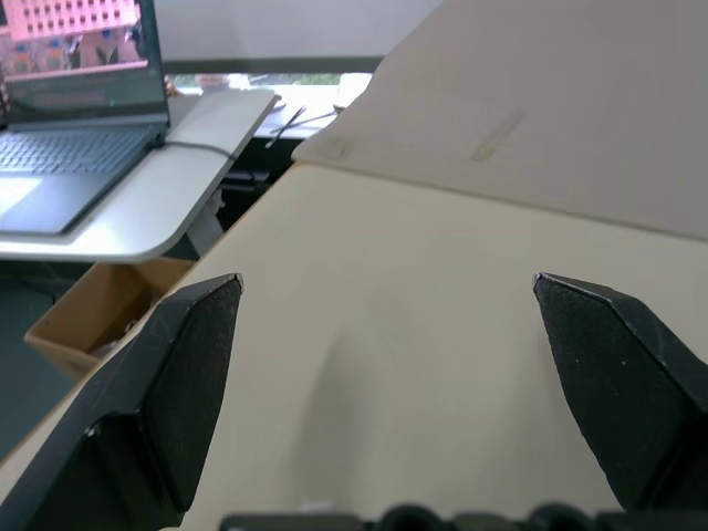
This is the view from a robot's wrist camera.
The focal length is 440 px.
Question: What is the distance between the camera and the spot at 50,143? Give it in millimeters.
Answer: Around 592 mm

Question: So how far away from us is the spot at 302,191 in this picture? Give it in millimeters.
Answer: Around 240 mm

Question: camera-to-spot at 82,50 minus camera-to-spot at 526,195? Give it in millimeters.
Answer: Around 360 mm

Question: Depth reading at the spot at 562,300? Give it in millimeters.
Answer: Around 90 mm

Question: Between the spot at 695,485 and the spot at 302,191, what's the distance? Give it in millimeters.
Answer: Around 207 mm

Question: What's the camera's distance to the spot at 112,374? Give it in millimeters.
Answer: Around 63 mm

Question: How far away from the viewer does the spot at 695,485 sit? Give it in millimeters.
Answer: Around 61 mm

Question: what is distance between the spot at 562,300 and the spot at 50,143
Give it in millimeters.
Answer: Around 703 mm

